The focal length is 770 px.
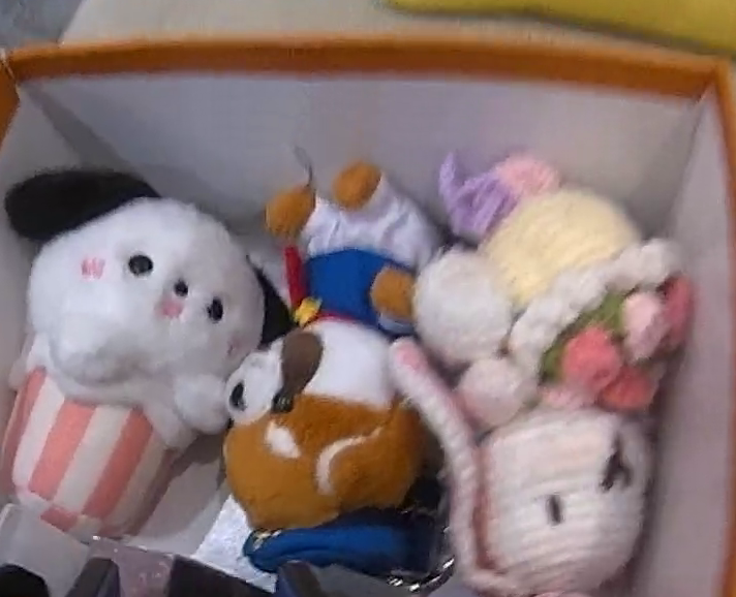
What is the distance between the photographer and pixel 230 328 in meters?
0.224

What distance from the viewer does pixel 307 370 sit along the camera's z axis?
207mm

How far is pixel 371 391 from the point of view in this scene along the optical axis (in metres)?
0.204

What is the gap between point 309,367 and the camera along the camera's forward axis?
0.207 m

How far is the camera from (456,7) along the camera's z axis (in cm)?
33.3

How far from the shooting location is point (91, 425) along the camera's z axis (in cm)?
21.3

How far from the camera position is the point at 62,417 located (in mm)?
212

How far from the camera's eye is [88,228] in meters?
0.223

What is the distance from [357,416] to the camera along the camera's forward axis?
20.1 cm
